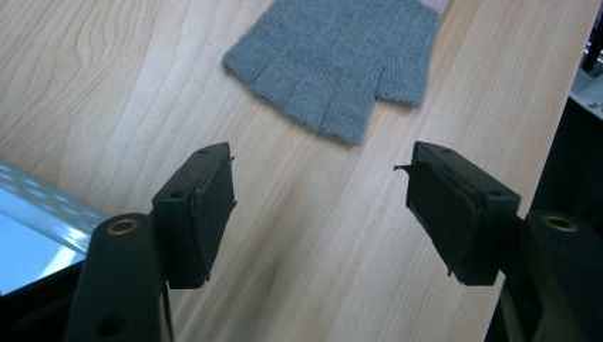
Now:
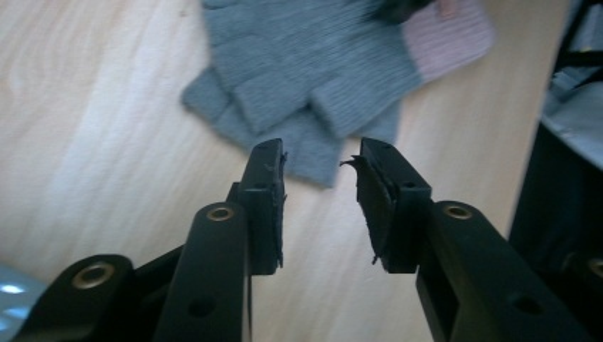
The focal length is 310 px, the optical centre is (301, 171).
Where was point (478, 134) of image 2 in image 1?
[506, 100]
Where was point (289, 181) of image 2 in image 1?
[318, 139]
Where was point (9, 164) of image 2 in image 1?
[80, 118]
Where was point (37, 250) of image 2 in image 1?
[103, 190]
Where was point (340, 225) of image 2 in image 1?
[366, 181]
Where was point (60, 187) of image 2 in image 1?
[120, 138]
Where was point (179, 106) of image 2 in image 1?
[221, 69]
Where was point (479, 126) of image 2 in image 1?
[508, 92]
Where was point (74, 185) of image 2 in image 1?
[132, 137]
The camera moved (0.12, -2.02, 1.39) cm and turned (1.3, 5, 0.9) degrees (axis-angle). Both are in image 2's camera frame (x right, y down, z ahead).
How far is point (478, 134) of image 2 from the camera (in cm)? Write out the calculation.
Match in image 1: (506, 100)
Lens distortion: small
Without the rotation = (506, 100) rotated by (-1.3, -5, -0.9) degrees = (467, 108)
Shift in y = 108 - 134 = -26 px
Pixels from centre = 108 - 171 = -63 px
Depth = (focal length * move down - pixels from centre * move ahead) / shift = (310 * (-2.02) - (-63) * 1.39) / (-26) = (-626.2 - (-87.57)) / (-26) = -538.63 / (-26) = 20.7 cm
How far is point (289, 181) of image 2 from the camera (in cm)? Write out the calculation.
Match in image 1: (318, 139)
Lens distortion: small
Without the rotation = (318, 139) rotated by (-1.3, -5, -0.9) degrees = (290, 146)
Shift in y = 146 - 181 = -35 px
Pixels from centre = 146 - 171 = -25 px
Depth = (focal length * move down - pixels from centre * move ahead) / shift = (310 * (-2.02) - (-25) * 1.39) / (-35) = (-626.2 - (-34.75)) / (-35) = -591.45 / (-35) = 16.9 cm
